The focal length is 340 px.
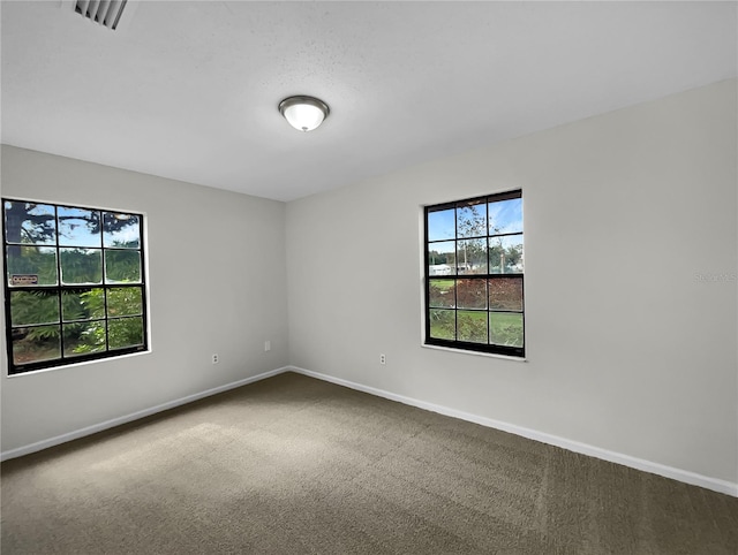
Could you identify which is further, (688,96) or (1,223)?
(1,223)

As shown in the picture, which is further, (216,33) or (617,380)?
(617,380)

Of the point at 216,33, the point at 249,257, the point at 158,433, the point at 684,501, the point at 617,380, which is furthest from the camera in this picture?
the point at 249,257

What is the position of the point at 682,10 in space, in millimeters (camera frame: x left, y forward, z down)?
(-1412, 1517, -1204)

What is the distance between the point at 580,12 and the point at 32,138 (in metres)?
3.73

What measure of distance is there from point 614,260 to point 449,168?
1597 mm

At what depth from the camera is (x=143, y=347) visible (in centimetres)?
355

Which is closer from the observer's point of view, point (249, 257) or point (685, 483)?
point (685, 483)

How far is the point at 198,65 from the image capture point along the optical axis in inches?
70.8

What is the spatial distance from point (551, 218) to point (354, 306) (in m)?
2.33

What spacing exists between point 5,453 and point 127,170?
2.62 meters

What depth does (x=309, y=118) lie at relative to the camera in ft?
7.37

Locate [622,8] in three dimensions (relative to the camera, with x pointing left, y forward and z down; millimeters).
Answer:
(-1120, 1488, -1192)

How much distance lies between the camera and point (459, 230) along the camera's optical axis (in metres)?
3.33

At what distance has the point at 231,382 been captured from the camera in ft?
13.9

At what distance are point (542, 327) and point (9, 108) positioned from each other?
409cm

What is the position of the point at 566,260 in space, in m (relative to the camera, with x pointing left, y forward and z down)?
(-1.55, 2.63, -0.13)

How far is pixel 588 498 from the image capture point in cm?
208

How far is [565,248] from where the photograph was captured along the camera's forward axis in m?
2.64

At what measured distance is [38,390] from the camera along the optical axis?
112 inches

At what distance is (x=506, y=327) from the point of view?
3.03 meters

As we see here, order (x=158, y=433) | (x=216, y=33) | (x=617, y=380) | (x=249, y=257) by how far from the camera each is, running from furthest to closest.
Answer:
(x=249, y=257) > (x=158, y=433) > (x=617, y=380) > (x=216, y=33)

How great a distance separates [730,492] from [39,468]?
474 centimetres
